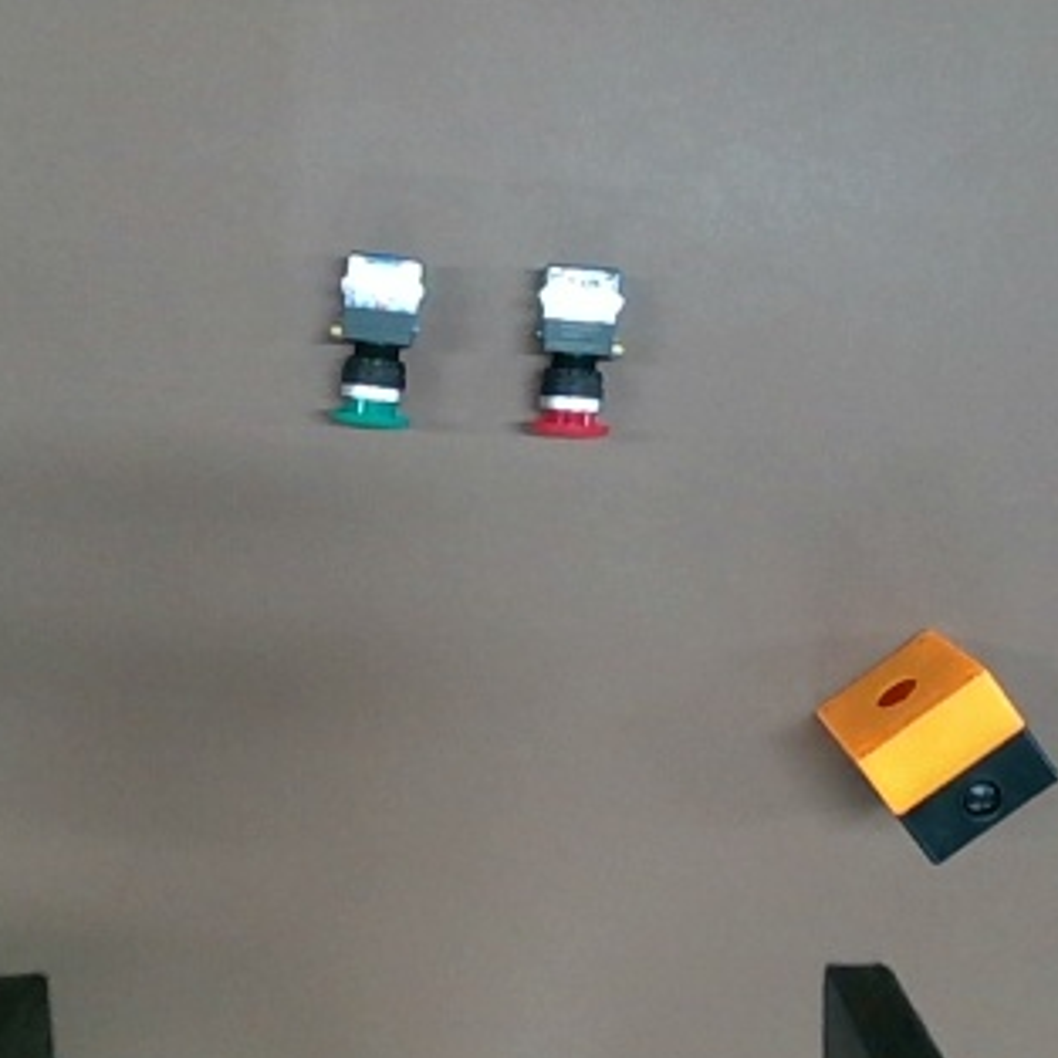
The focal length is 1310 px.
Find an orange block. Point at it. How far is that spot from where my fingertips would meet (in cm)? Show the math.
Where the fingertips would meet: at (438, 991), depth ≈ 16.4 cm
Orange block: at (927, 711), depth ≈ 59.2 cm
Ahead = object depth - fingertip depth = 59.2 - 16.4 = 42.8 cm
Right of the fingertips ≈ 19.3 cm
Down from the fingertips ≈ 2.9 cm
Total distance = sqrt(ahead^2 + right^2 + down^2) = sqrt(42.8^2 + 19.3^2 + 2.9^2) = 47.0 cm
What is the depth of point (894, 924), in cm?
68.8
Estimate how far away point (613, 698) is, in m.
0.658
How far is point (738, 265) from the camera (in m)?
0.621
